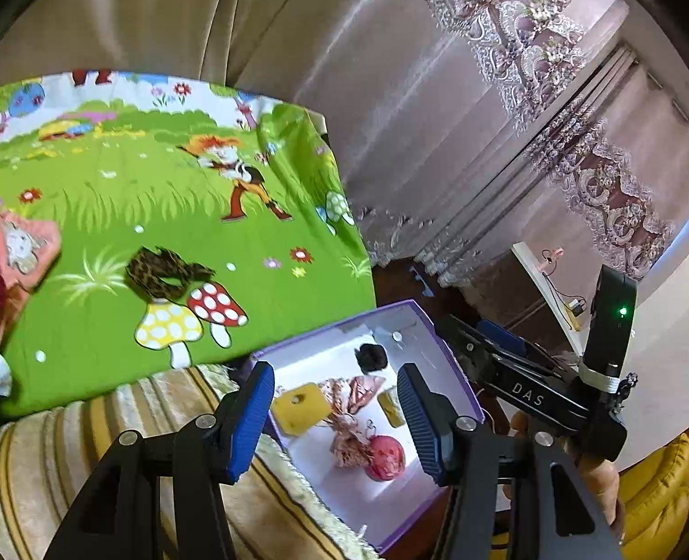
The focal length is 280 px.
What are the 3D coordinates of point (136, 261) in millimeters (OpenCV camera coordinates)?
(-187, -19, 203)

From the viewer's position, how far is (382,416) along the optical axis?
1.352ft

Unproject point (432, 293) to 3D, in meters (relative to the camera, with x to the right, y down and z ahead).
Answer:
(0.617, 0.092, 1.913)

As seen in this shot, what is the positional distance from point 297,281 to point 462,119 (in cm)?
80.6

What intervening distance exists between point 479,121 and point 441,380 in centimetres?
85.5

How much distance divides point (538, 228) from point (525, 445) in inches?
71.12

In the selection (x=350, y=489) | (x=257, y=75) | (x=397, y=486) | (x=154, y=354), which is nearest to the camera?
(x=154, y=354)

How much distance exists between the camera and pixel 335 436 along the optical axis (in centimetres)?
34.1

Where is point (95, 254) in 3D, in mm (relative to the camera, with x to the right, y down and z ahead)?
(-251, -30, 201)

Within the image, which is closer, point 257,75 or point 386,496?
point 386,496

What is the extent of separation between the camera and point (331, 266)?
394 millimetres

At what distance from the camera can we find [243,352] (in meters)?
0.247

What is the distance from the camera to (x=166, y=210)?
0.289m

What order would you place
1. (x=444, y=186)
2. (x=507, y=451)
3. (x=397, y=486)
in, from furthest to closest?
1. (x=444, y=186)
2. (x=397, y=486)
3. (x=507, y=451)

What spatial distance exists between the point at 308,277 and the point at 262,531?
11.63 inches

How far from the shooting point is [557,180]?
1201mm

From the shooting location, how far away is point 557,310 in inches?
41.87

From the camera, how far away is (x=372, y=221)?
1065mm

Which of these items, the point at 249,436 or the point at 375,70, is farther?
the point at 375,70

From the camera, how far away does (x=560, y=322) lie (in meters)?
1.018

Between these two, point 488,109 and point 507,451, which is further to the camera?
point 488,109

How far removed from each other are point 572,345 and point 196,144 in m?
1.536

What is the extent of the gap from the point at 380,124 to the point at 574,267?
4.857 feet
